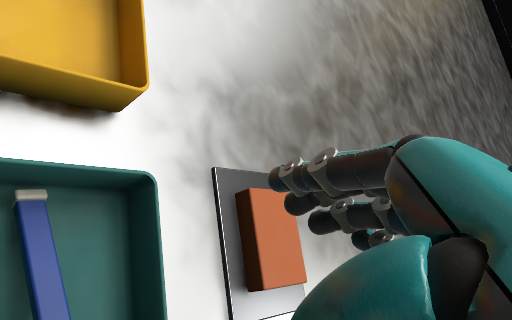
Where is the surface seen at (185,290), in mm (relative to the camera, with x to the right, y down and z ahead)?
(-55, 103, 310)

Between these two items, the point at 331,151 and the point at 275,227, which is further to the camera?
the point at 275,227

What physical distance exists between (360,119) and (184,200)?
37.9 cm

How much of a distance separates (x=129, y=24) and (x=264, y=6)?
0.254 meters

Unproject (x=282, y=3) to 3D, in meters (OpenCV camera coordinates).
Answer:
(0.038, -0.224, 0.564)

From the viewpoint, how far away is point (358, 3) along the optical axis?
0.780 metres

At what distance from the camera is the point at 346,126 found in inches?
22.97

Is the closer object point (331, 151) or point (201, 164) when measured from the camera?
point (331, 151)

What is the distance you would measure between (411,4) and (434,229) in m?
1.157

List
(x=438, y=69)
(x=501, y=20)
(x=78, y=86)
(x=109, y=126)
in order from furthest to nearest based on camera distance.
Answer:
1. (x=501, y=20)
2. (x=438, y=69)
3. (x=109, y=126)
4. (x=78, y=86)

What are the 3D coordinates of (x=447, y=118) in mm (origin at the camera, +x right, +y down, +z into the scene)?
(469, -102, 963)

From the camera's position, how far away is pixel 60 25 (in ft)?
0.992

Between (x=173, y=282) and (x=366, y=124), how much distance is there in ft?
1.428

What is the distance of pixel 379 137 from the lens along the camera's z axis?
0.653 metres

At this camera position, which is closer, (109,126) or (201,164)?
(109,126)

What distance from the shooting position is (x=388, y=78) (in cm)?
76.7

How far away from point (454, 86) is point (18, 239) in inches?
45.26

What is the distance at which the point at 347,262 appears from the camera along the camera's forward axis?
6.3cm

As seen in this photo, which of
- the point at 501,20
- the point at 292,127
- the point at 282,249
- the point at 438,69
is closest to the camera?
the point at 282,249

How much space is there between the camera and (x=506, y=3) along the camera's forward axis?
2.004 metres

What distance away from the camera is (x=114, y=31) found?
1.099 feet

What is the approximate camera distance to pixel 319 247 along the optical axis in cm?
44.7

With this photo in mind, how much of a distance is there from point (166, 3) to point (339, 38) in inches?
14.05
